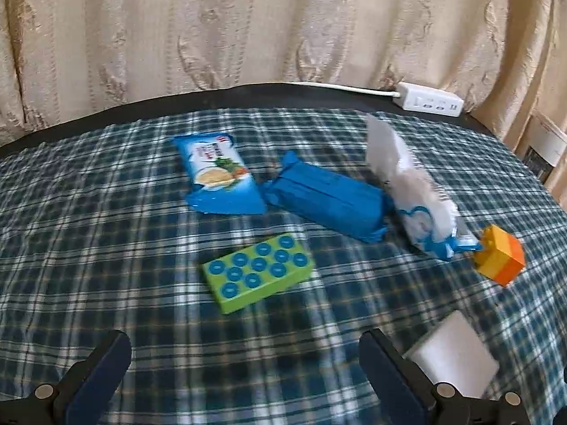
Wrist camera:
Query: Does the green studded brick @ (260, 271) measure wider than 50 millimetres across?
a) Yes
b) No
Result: b) No
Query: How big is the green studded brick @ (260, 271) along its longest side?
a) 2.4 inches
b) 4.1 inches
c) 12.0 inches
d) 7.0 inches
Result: a) 2.4 inches
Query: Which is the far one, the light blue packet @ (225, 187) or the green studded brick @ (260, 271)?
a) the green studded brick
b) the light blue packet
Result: b) the light blue packet
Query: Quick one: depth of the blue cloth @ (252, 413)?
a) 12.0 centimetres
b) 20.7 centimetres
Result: a) 12.0 centimetres
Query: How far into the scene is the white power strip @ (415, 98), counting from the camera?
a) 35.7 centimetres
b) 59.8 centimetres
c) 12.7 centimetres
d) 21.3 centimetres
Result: a) 35.7 centimetres
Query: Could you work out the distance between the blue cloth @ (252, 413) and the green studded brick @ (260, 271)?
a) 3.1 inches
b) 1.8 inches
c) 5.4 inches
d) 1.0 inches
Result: a) 3.1 inches
